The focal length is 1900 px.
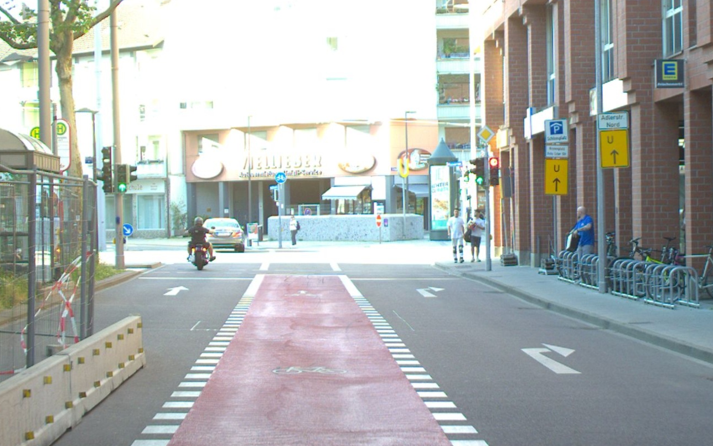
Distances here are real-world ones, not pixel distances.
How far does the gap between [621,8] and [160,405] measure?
30102 millimetres

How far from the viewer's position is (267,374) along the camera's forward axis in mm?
19348

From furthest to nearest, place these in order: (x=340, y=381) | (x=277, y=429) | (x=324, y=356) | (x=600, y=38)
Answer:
1. (x=600, y=38)
2. (x=324, y=356)
3. (x=340, y=381)
4. (x=277, y=429)

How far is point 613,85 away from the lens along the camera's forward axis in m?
37.0

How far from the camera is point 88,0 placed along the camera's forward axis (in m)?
50.4

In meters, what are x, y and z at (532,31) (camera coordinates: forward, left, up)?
(57.52, -5.34, 5.77)

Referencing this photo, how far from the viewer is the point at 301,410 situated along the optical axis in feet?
51.7

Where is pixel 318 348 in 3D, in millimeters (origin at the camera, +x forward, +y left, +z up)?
(22939, 467, -1506)

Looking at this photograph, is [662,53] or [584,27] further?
[584,27]

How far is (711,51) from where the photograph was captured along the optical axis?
3307 cm

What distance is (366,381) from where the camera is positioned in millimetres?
18568

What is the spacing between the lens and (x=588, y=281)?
39774 mm

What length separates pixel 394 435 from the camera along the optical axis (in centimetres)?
1396

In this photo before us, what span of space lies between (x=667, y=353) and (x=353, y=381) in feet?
17.0

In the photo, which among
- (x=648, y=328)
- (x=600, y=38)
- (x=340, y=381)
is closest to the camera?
(x=340, y=381)

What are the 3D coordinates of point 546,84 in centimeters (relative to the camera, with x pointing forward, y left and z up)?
(5761, -578, 418)

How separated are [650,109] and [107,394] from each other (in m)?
23.7

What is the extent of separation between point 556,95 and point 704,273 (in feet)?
75.2

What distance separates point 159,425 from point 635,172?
27.5 metres

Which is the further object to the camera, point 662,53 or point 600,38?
point 600,38

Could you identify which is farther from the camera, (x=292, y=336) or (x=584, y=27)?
(x=584, y=27)

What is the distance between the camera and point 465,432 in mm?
14161

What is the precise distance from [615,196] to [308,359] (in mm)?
24182
